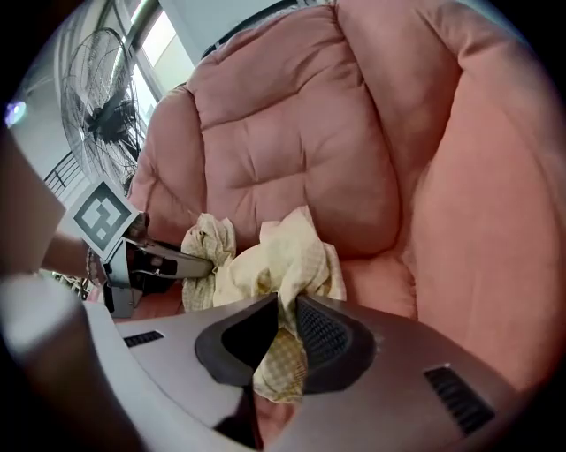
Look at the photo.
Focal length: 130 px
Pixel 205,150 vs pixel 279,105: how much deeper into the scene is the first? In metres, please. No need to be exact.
Roughly 0.07 m
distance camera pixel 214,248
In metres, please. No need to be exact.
Roughly 0.20 m
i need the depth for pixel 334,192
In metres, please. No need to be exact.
Roughly 0.17 m
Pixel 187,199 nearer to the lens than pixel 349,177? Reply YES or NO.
NO
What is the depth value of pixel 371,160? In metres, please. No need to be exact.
Roughly 0.13 m
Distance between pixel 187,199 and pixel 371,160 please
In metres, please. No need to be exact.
Roughly 0.34 m
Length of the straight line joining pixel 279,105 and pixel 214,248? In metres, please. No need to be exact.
Roughly 0.26 m
